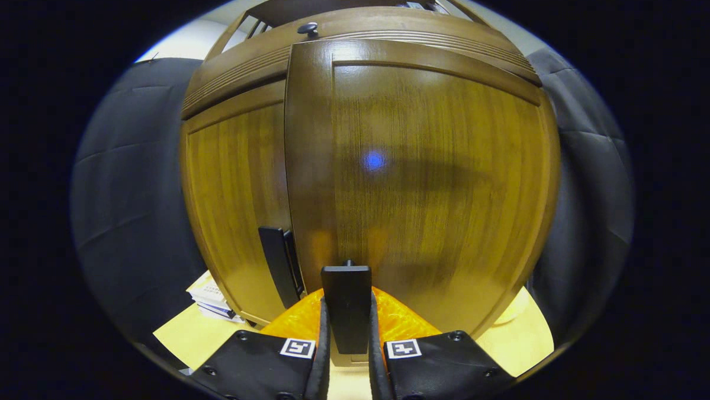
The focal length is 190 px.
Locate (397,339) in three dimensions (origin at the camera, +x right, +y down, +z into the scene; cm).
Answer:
(2.3, 8.2, 7.2)

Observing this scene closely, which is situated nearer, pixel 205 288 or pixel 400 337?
pixel 400 337

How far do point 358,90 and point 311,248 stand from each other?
16.3 centimetres

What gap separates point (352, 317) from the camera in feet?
0.396

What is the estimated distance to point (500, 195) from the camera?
0.145m

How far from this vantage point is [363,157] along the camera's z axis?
15.0cm

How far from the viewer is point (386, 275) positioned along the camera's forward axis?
17.6 cm

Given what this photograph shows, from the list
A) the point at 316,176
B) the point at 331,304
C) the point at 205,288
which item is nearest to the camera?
the point at 331,304

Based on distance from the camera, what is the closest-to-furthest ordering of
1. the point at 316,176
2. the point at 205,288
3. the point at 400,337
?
the point at 400,337 → the point at 316,176 → the point at 205,288

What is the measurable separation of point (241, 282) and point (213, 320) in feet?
1.114

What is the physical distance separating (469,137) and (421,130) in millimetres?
46

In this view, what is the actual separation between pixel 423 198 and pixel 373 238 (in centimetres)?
6.1

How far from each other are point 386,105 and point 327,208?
11.1cm

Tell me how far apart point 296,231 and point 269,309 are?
266mm

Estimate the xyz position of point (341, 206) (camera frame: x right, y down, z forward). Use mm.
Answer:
(-12, 6, 163)

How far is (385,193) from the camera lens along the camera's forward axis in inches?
6.18

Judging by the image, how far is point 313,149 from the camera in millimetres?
146

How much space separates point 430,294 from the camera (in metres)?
0.182

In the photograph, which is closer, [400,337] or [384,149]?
[400,337]

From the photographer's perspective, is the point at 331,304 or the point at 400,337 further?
the point at 331,304

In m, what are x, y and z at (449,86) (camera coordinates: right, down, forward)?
(0.083, -0.114, 0.124)

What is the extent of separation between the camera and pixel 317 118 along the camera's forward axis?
0.140m

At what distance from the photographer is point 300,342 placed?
65mm
